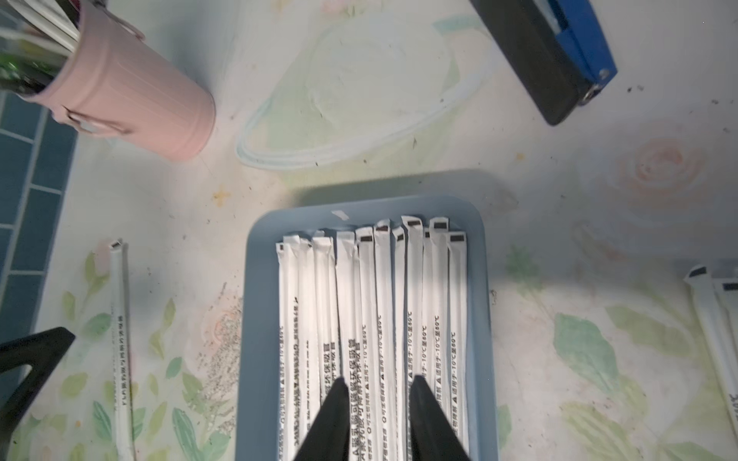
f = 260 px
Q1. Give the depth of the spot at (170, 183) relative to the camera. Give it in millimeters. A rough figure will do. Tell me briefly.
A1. 320 millimeters.

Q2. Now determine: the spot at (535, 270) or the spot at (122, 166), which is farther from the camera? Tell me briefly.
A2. The spot at (122, 166) is farther.

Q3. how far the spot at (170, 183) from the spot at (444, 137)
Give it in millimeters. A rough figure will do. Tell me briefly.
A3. I get 327 millimeters.

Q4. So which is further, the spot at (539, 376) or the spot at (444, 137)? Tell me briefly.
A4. The spot at (444, 137) is more distant.

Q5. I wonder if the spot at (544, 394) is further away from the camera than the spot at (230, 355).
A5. no

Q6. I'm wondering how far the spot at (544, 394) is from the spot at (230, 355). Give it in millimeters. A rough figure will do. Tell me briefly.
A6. Around 275 millimeters.

